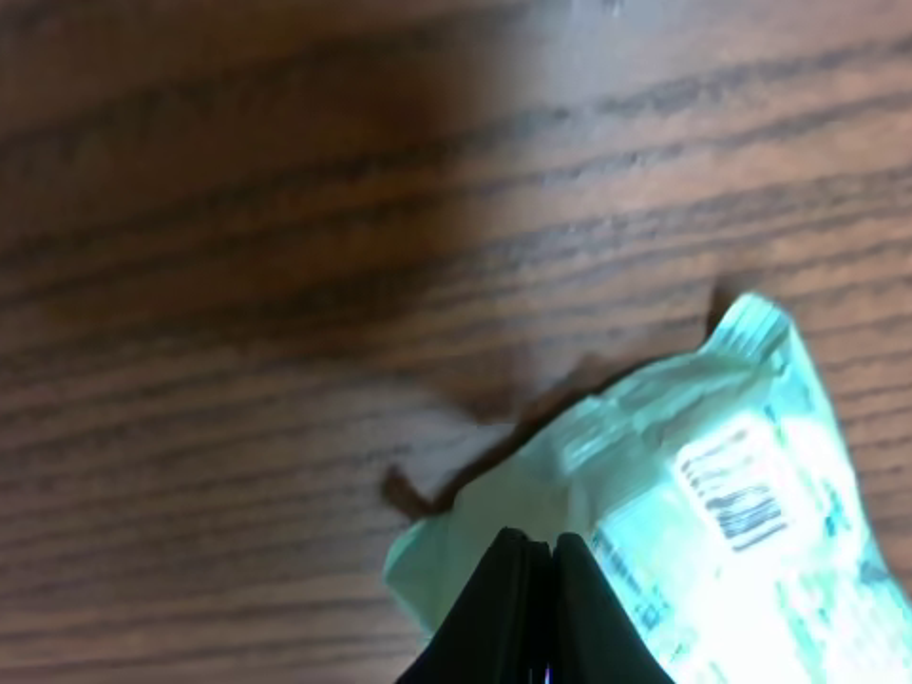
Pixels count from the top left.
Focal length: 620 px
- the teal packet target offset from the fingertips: right by 2.4 cm, up by 1.1 cm, forward by 0.9 cm
